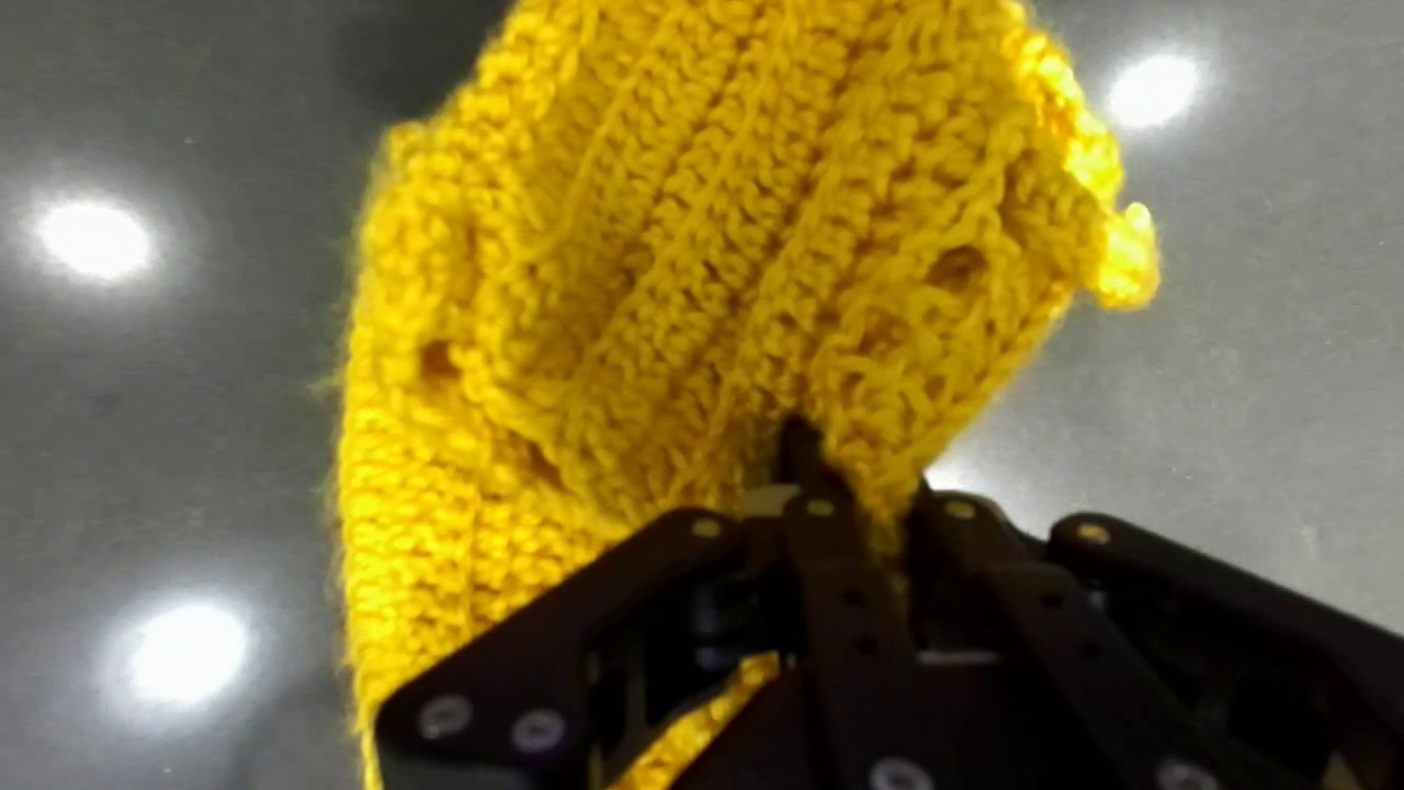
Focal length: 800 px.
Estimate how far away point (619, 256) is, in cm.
15.7
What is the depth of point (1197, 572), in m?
0.11
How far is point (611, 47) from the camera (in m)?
0.15
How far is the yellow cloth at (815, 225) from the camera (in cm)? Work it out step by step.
True span ≈ 15.3 cm
Opposite edges: (340, 442), (1083, 104)
Span in pixels = √((1083 - 340)² + (442 - 104)²) = 816 px
Distance from the camera = focal length × true span / span in pixels = 800 × 15.3 / 816 = 15.0 cm
